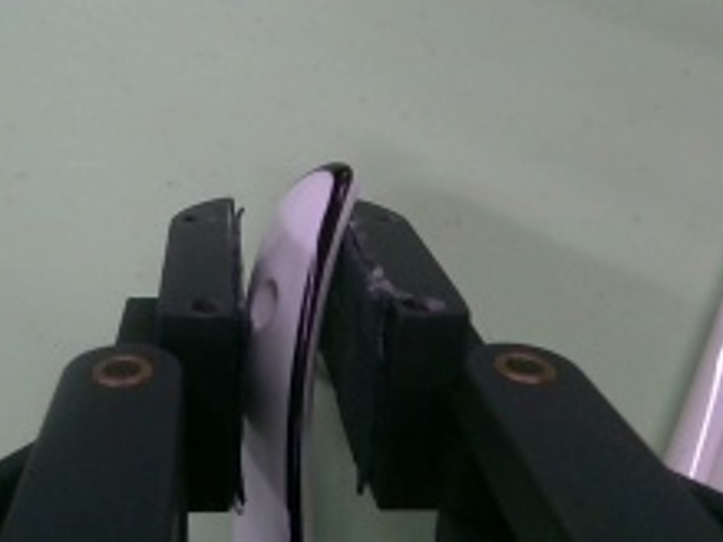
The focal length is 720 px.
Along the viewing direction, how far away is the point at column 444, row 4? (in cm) 12.7 cm
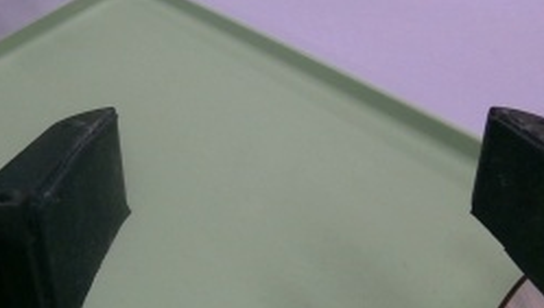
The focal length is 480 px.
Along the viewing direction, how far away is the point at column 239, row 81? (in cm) 28.4 cm
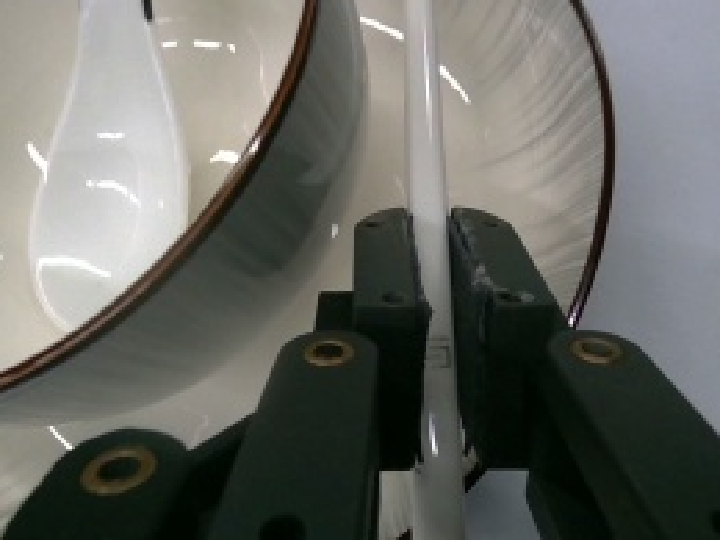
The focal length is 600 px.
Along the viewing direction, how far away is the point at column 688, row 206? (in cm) 12.6 cm
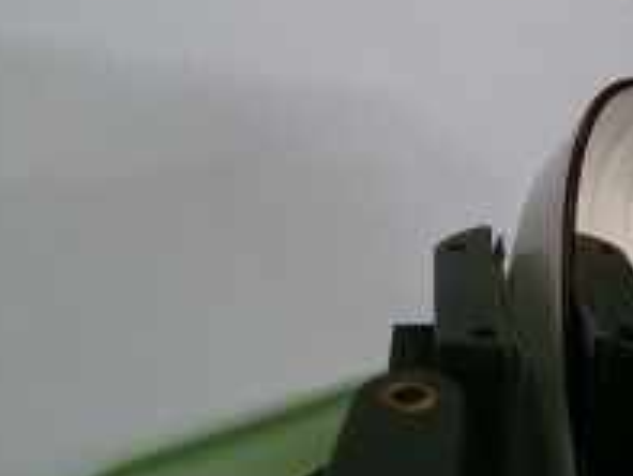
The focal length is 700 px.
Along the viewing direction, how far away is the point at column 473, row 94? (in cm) 33.0 cm
